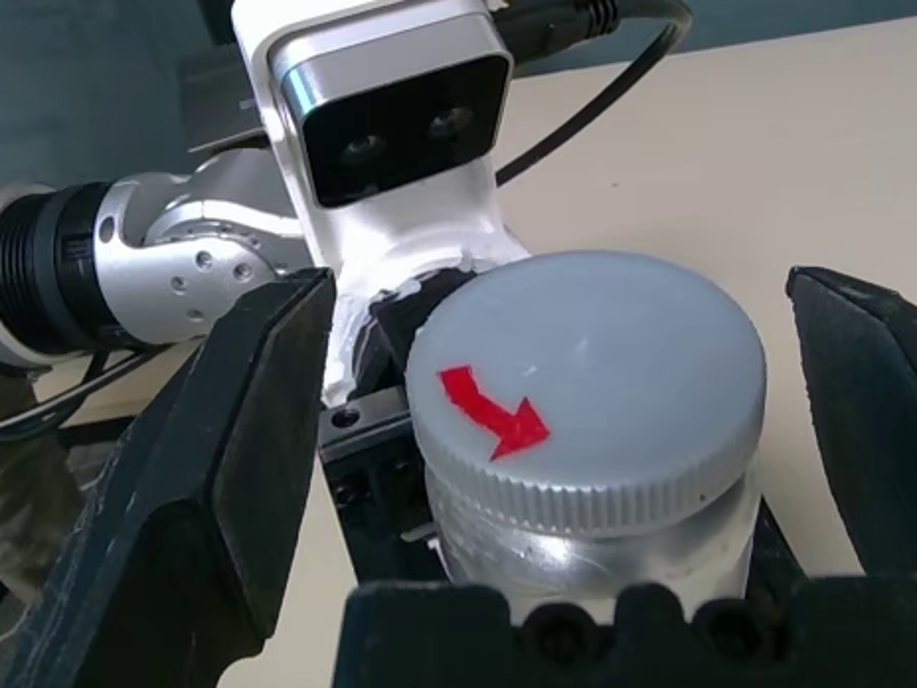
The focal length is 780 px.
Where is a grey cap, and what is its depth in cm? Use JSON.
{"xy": [587, 384], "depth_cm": 11.1}
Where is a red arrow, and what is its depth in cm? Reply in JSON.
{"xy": [518, 430], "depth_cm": 10.5}
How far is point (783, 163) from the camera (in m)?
0.461
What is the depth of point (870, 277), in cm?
36.1
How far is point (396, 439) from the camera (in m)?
0.159
